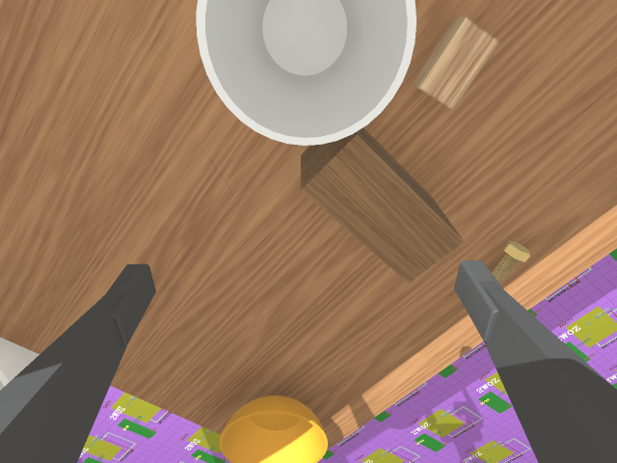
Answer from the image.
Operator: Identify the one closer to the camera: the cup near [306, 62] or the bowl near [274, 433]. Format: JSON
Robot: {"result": "cup"}
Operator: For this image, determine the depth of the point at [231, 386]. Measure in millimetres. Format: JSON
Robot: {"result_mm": 351}
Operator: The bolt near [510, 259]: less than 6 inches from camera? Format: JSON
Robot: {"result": false}
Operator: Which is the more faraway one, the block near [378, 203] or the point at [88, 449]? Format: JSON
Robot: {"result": "point at [88, 449]"}
